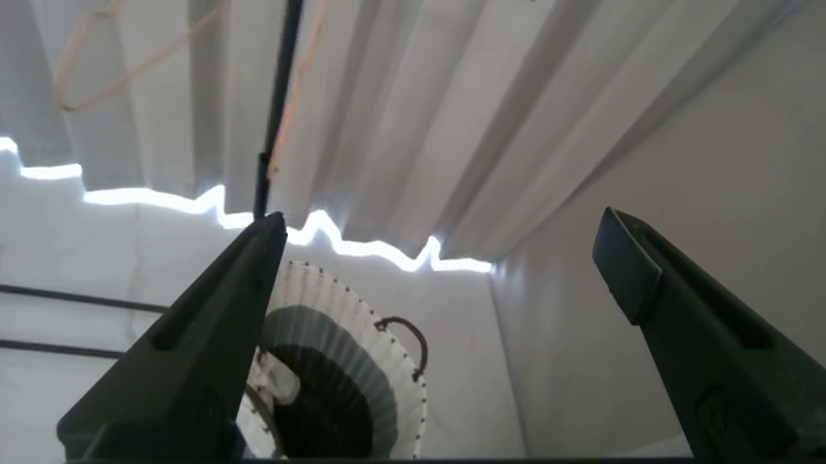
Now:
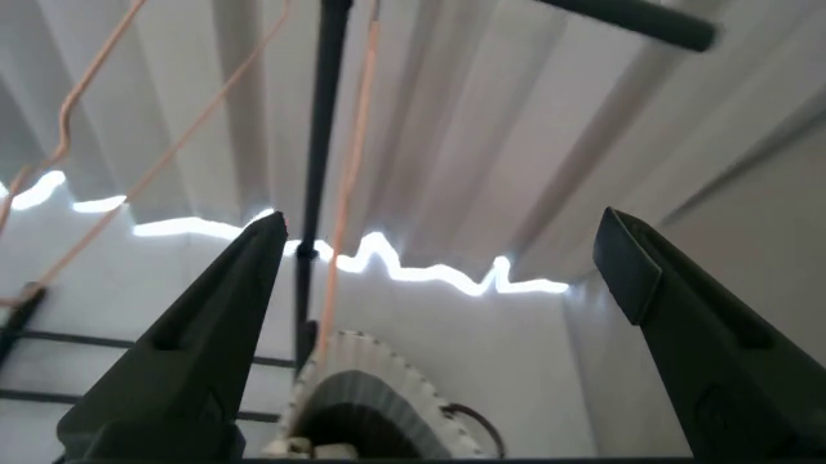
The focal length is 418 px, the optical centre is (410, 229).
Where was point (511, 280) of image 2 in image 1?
[442, 257]
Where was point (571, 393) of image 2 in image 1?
[492, 355]
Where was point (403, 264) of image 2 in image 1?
[345, 238]
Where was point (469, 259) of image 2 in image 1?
[404, 236]
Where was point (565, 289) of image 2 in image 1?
[490, 268]
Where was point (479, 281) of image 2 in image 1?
[414, 258]
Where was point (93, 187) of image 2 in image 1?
[44, 154]
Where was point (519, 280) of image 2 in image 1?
[448, 257]
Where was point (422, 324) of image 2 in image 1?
[361, 293]
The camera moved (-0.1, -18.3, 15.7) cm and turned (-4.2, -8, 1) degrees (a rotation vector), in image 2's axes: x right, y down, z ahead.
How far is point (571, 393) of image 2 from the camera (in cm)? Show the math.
In image 1: (492, 355)
Lens distortion: small
Without the rotation = (492, 355) rotated by (4.2, 8, -1) degrees = (555, 324)
Shift in y = 324 - 393 = -69 px
Pixels from centre = 324 - 229 = 95 px
Depth = (focal length · move down - pixels from centre · move ahead) / shift = (418 · (-18.3) - 95 · 15.7) / (-69) = (-7649.4 - 1491.5) / (-69) = -9140.9 / (-69) = 132.5 cm
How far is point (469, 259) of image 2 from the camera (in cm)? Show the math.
In image 1: (404, 236)
Lens distortion: small
Without the rotation = (404, 236) rotated by (4.2, 8, -1) degrees = (463, 205)
Shift in y = 205 - 259 = -54 px
Pixels from centre = 205 - 229 = -24 px
Depth = (focal length · move down - pixels from centre · move ahead) / shift = (418 · (-18.3) - (-24) · 15.7) / (-54) = (-7649.4 - (-376.8)) / (-54) = -7272.6 / (-54) = 134.7 cm
